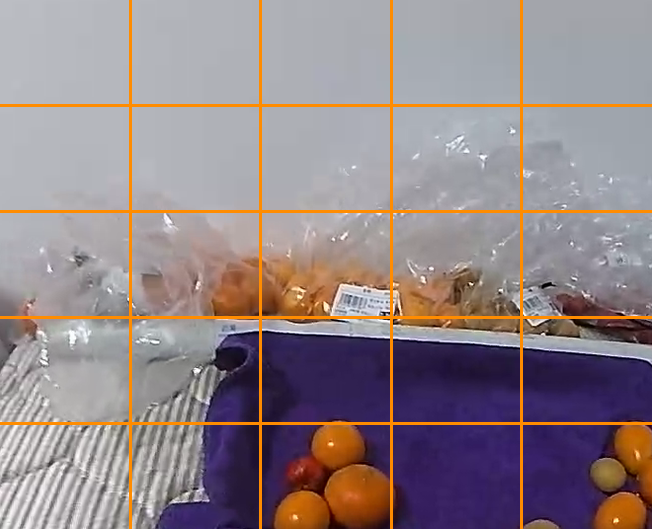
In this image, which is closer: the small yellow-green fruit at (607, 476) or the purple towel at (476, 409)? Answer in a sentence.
I'd say the small yellow-green fruit.
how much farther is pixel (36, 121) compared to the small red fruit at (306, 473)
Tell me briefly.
About 0.225 m further away.
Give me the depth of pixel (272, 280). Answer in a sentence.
Pixel (272, 280) sits about 0.578 m away.
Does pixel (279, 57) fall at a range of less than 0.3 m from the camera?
No
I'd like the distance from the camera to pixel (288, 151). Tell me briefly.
Looks like 0.601 m.
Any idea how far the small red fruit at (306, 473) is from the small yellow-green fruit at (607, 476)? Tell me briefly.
Straight line: 0.200 m.
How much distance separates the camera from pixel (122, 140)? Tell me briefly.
0.589 m, roughly.
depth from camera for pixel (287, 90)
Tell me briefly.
About 0.580 m from the camera.
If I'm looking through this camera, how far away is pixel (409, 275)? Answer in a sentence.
The depth is 0.571 m.
